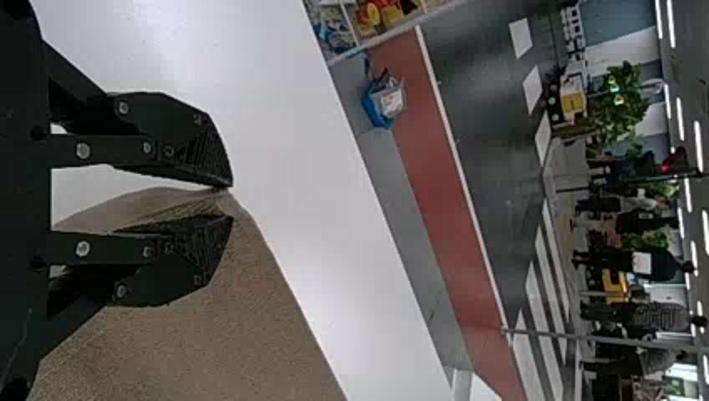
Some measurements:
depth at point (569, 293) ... 6558 mm
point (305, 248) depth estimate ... 400 mm
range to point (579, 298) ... 7220 mm
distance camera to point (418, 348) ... 558 mm
